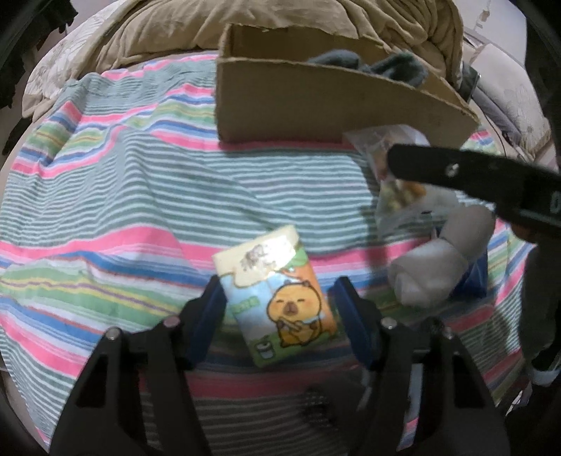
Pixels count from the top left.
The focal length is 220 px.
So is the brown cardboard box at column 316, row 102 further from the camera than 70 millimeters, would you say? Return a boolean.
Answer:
True
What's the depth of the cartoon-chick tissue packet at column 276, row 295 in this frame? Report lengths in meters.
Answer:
0.096 meters.
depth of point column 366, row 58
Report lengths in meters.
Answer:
0.176 meters.
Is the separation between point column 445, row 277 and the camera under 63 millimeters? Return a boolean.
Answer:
False
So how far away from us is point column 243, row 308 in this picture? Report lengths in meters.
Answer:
0.094 meters.
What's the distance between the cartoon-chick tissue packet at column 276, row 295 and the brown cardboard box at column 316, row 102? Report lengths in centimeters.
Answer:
11.6 centimeters.
